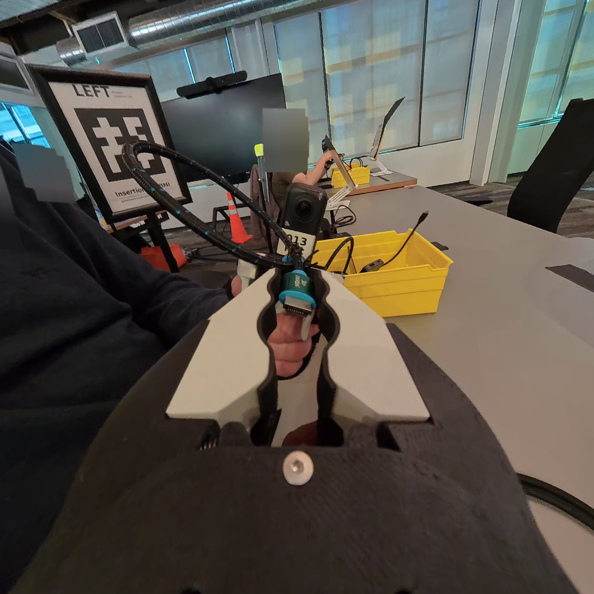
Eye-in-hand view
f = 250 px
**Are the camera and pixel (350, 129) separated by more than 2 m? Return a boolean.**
true

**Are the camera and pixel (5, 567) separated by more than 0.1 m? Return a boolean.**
true

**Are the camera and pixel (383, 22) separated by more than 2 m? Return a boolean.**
true

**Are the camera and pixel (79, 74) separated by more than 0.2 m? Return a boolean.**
true

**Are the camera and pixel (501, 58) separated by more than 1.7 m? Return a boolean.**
true

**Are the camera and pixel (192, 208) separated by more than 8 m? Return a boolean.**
false

